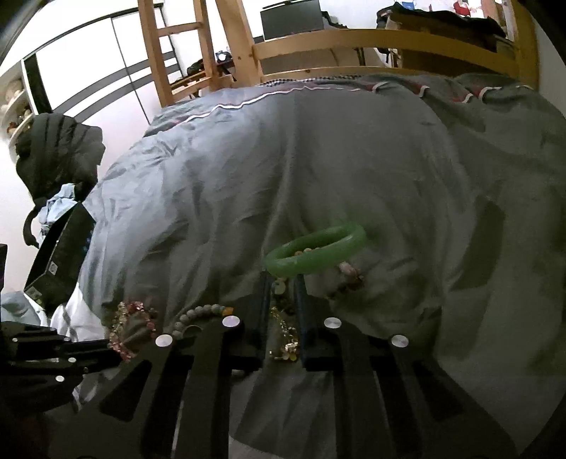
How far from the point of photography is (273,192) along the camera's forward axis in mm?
233

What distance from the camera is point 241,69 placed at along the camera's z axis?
2.305 ft

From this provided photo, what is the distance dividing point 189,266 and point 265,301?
12.7cm

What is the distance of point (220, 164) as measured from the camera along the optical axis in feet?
0.952

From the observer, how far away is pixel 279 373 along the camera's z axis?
0.390ft

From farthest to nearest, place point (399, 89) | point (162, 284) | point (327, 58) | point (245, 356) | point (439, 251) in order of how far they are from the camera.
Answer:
point (327, 58)
point (399, 89)
point (162, 284)
point (439, 251)
point (245, 356)

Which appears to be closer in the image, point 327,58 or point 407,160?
point 407,160

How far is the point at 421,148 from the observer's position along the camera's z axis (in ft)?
0.633

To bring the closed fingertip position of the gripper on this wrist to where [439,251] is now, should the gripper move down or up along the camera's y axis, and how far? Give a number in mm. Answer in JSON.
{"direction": "up", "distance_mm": 19}

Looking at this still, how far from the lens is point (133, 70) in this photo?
1.424 meters

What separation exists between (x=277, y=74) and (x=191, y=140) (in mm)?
545

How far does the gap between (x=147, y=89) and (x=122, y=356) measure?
2.638 m

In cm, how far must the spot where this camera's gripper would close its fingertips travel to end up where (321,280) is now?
4.0

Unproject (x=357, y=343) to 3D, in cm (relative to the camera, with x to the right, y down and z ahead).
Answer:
(2.6, 4.0, 6.5)

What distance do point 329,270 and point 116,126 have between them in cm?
240.6

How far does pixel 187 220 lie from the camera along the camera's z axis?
22.8 cm

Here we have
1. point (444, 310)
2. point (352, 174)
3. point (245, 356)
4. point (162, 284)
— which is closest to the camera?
point (245, 356)

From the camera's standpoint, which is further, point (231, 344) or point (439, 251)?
point (439, 251)

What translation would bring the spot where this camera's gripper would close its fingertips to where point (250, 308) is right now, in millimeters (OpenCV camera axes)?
(-15, -3, -42)

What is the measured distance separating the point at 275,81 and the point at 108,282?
32.61 inches

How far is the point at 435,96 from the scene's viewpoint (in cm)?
25.3

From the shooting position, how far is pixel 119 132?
1.569m

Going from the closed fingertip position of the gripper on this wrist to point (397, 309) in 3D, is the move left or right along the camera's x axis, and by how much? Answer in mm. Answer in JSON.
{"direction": "right", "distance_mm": 72}

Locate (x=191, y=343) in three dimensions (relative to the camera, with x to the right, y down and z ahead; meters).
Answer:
(-0.035, 0.044, 0.070)

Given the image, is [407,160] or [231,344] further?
[407,160]

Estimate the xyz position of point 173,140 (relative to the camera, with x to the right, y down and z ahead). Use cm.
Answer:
(-26.3, -21.1, 44.5)

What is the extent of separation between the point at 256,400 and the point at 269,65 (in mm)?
2255
